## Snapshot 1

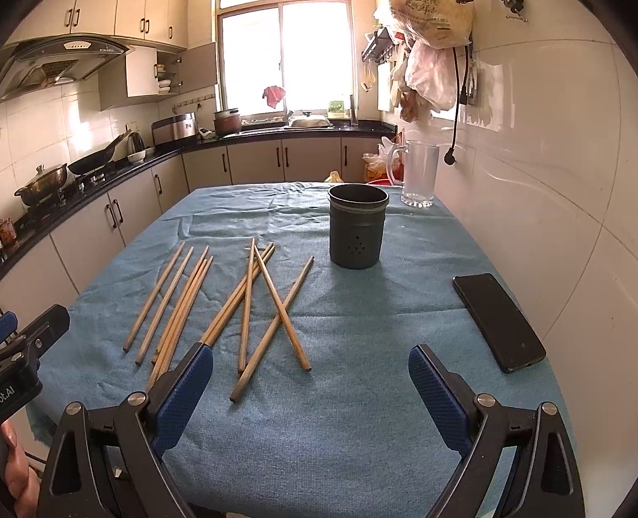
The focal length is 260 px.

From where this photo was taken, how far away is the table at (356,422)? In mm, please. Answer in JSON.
{"answer_mm": 175}
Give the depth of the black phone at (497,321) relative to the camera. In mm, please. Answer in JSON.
{"answer_mm": 247}
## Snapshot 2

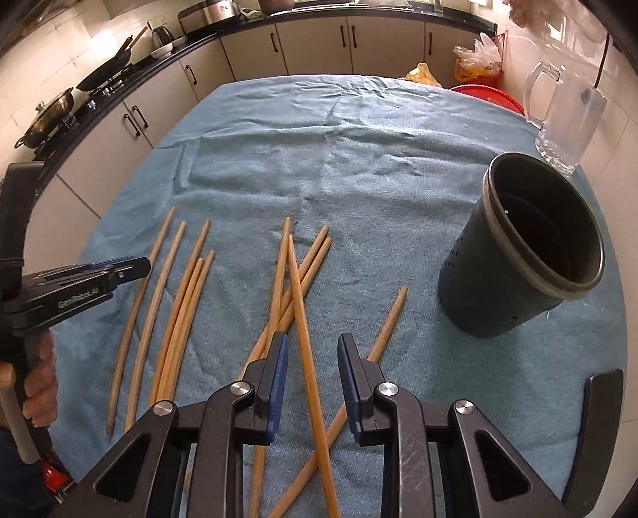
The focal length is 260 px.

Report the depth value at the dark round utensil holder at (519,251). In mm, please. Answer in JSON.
{"answer_mm": 79}
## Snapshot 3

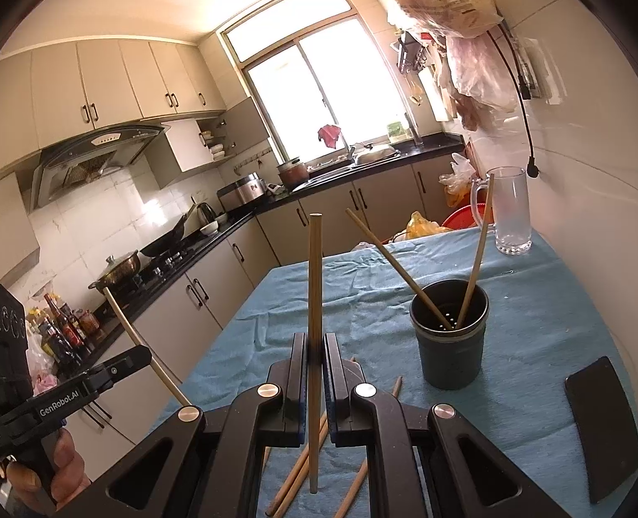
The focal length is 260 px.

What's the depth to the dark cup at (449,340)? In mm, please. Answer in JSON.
{"answer_mm": 196}
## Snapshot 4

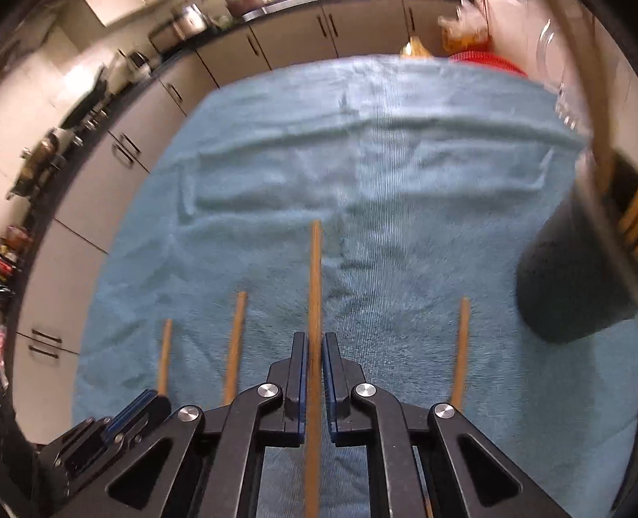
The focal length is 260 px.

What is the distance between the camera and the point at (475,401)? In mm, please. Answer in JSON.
{"answer_mm": 106}
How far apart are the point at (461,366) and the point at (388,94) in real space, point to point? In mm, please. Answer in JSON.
{"answer_mm": 279}
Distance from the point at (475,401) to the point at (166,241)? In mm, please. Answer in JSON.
{"answer_mm": 283}
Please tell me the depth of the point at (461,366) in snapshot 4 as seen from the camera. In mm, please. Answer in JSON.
{"answer_mm": 118}
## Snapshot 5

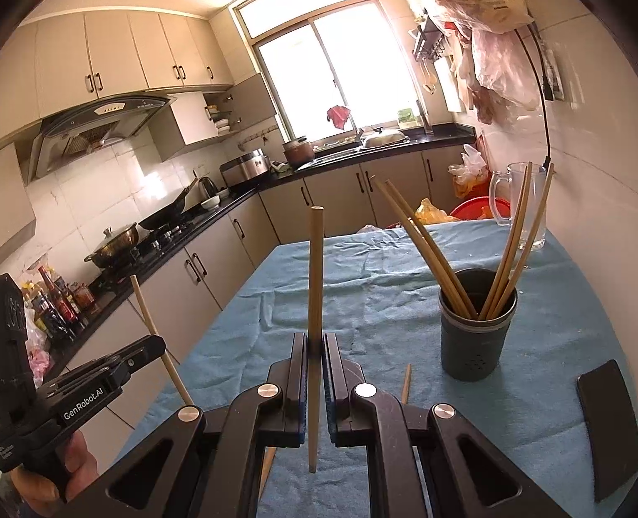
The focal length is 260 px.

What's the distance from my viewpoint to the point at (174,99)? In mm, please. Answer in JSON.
{"answer_mm": 1137}
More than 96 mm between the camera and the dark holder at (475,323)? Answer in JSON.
{"answer": true}
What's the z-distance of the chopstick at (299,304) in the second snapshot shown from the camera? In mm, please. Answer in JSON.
{"answer_mm": 171}
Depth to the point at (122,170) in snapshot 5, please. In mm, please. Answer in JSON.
{"answer_mm": 1221}
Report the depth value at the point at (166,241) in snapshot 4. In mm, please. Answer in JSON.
{"answer_mm": 221}
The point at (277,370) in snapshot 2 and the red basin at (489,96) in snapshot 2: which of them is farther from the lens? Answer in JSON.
{"answer": "red basin at (489,96) in snapshot 2"}
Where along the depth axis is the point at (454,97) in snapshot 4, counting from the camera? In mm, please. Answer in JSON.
{"answer_mm": 221}
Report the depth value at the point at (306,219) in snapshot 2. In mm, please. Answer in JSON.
{"answer_mm": 214}
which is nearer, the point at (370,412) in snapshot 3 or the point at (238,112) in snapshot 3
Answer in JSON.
{"answer": "point at (370,412) in snapshot 3"}
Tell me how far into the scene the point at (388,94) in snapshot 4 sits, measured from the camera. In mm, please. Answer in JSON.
{"answer_mm": 243}
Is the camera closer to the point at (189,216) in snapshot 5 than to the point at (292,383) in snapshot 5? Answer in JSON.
{"answer": false}
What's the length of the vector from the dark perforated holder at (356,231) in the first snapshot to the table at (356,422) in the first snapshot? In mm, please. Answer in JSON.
{"answer_mm": 223}
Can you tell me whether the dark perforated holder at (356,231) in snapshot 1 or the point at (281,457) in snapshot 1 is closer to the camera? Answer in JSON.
{"answer": "point at (281,457) in snapshot 1"}
